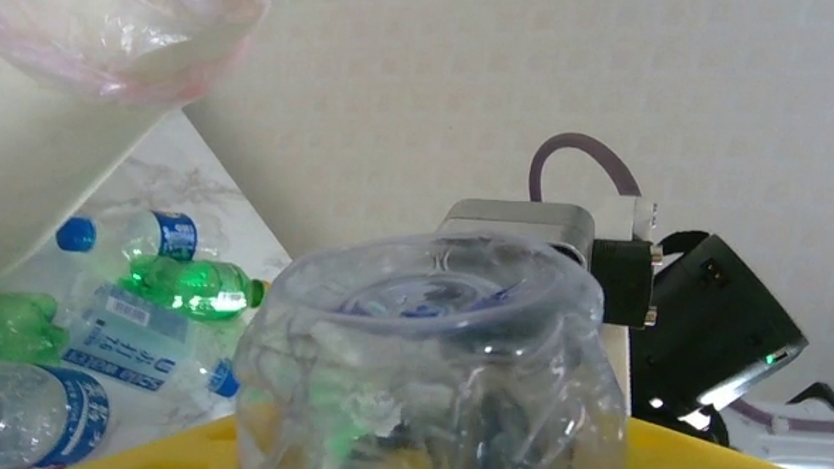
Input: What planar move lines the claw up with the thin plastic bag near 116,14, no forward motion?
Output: 13.7 centimeters left, 5.0 centimeters up
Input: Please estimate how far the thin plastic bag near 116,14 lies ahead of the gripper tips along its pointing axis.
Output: 18.0 centimeters
